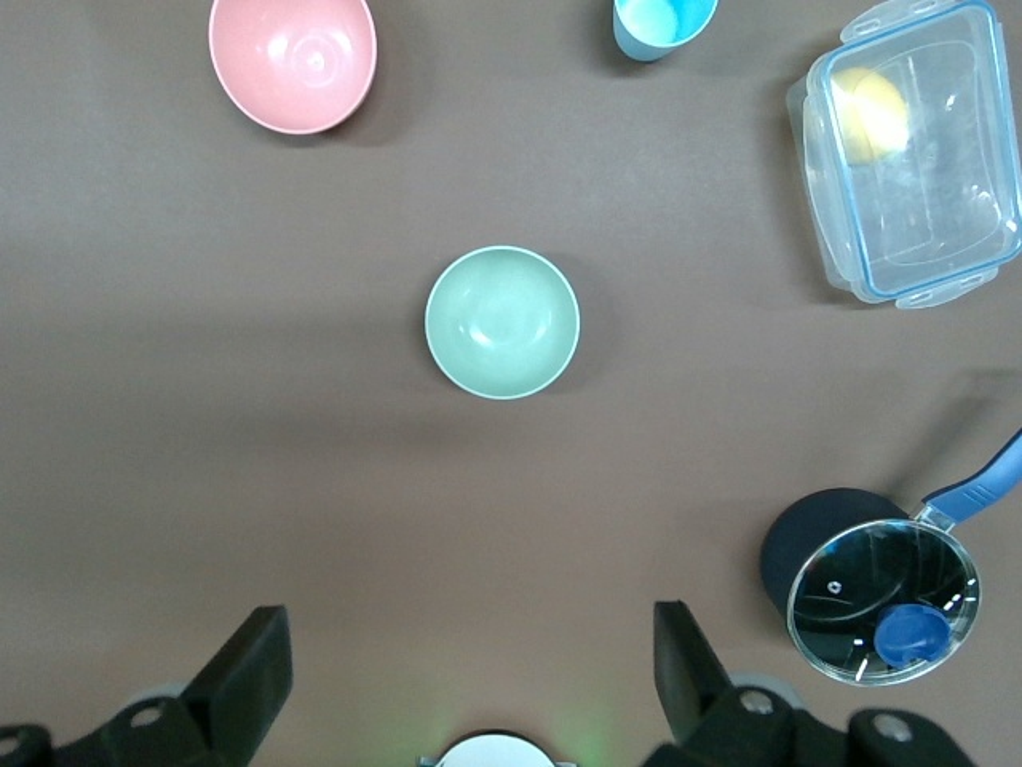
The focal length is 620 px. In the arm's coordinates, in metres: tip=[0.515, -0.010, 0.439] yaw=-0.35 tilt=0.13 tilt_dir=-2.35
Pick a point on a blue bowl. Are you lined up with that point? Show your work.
Blue bowl: pixel (502, 307)
Spot straight below the gripper: (523, 343)
Gap right in the picture ≈ -0.019 m
Gap up in the picture ≈ 0.035 m
Picture right, in the arm's axes = (cos(yaw), sin(yaw)) = (cos(-0.35), sin(-0.35)) = (0.939, -0.343)
Picture up, in the arm's axes = (-sin(yaw), cos(yaw)) = (0.343, 0.939)
Move = gap right * picture right + gap up * picture up = -0.019 * (0.939, -0.343) + 0.035 * (0.343, 0.939) = (-0.006, 0.039) m
Target = tip + move = (0.515, -0.010) + (-0.006, 0.039) = (0.509, 0.029) m
Distance to move = sqrt((-0.006)^2 + 0.039^2) = 0.039 m
Lined up (within 0.02 m)? 0.039 >= 0.02, so no
